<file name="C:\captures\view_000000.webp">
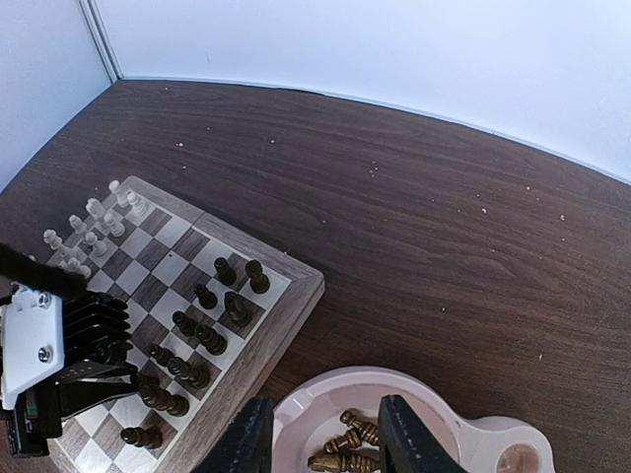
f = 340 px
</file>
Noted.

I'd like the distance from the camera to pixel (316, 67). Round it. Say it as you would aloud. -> Nineteen inches
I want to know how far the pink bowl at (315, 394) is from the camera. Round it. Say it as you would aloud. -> Eight inches
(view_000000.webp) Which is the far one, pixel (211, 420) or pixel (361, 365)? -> Pixel (361, 365)
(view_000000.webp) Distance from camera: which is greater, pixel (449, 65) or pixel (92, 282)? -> Pixel (449, 65)
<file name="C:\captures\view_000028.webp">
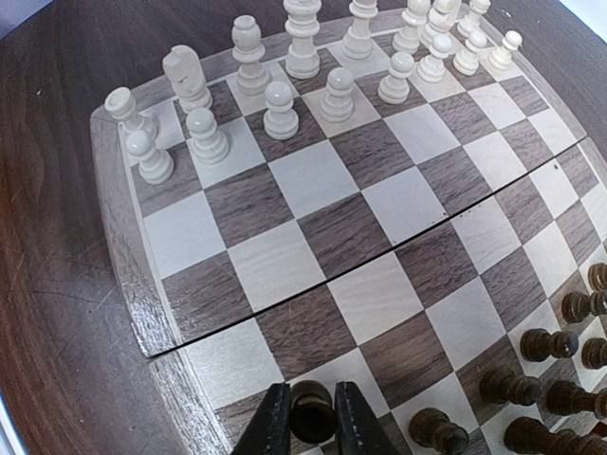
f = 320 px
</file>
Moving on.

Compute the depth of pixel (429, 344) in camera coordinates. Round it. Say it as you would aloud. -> Five inches
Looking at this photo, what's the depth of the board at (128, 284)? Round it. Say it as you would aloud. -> Five inches
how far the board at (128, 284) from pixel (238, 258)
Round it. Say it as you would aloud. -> Two inches
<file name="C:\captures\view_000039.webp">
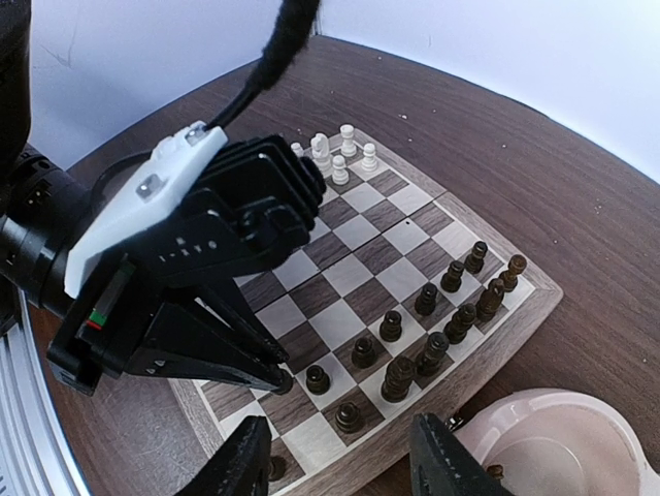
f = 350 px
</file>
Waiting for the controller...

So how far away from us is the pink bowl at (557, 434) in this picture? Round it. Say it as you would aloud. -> Seven inches
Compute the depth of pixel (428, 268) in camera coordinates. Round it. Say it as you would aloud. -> Eleven inches
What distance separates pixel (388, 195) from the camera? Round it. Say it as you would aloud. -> Thirteen inches
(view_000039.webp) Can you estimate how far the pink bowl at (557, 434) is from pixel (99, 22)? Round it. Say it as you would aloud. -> Thirty inches
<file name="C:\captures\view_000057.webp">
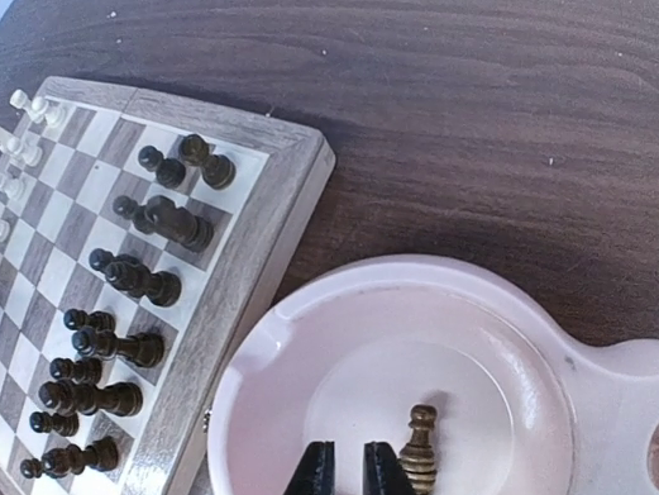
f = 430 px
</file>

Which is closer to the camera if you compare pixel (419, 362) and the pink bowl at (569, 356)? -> The pink bowl at (569, 356)
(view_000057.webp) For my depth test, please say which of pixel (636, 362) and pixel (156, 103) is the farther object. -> Pixel (156, 103)
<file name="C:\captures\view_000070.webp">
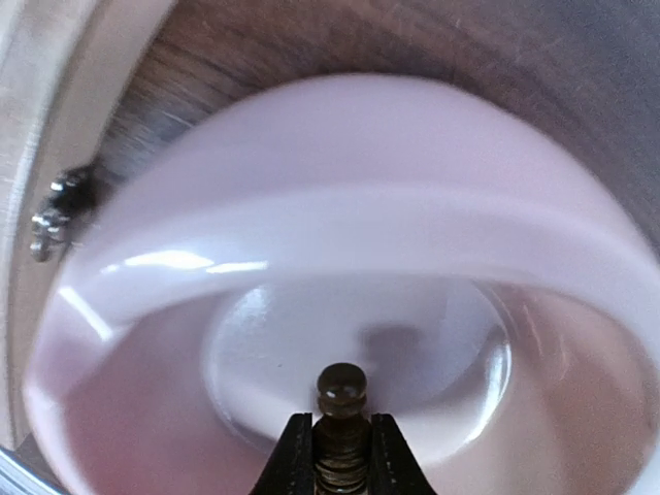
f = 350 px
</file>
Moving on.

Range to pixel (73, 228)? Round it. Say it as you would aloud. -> Three inches
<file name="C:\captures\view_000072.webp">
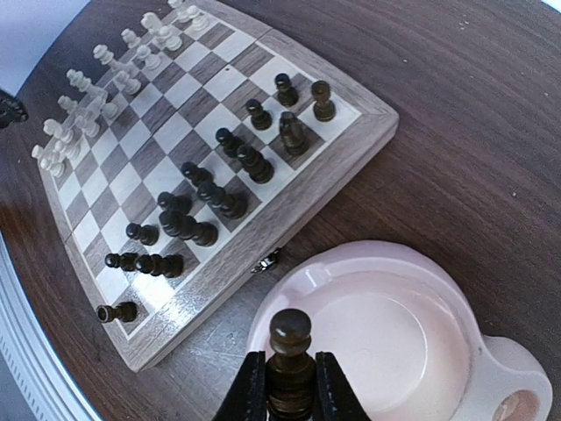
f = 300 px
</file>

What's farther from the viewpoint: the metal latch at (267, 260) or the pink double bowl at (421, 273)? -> The metal latch
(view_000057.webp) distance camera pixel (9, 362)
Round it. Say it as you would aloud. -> Nine inches
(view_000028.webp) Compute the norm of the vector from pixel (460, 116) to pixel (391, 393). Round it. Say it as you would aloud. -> Six inches
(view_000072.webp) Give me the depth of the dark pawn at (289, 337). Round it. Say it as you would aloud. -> Three inches
